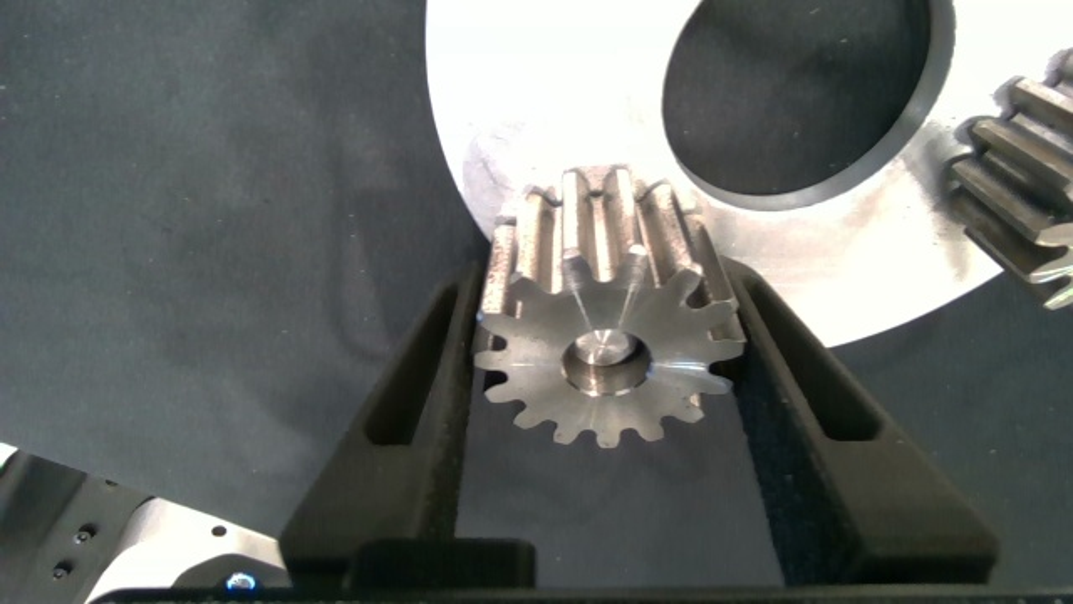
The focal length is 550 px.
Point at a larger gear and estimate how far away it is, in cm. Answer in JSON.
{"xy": [609, 304], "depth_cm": 9.2}
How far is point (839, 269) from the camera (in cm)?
12.2
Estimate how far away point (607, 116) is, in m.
0.105
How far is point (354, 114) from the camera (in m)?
0.114
